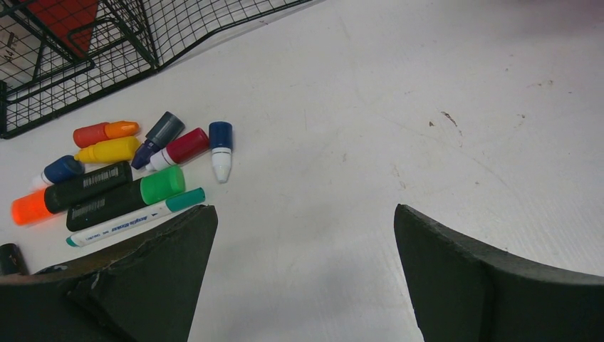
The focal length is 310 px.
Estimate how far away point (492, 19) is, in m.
0.29
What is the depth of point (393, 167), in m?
0.25
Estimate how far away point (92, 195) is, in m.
0.27
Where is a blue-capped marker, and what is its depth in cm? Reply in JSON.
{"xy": [65, 167], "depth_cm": 27.7}
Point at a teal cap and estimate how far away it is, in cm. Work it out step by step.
Pixel: (189, 199)
Opposite edges: (167, 206), (204, 194)
Apparent size = √((204 − 167)² + (206 − 194)²) = 39 px
Real size ≈ 3.2 cm
Depth = focal length × real size / apparent size = 310 × 3.2 / 39 = 25.4 cm
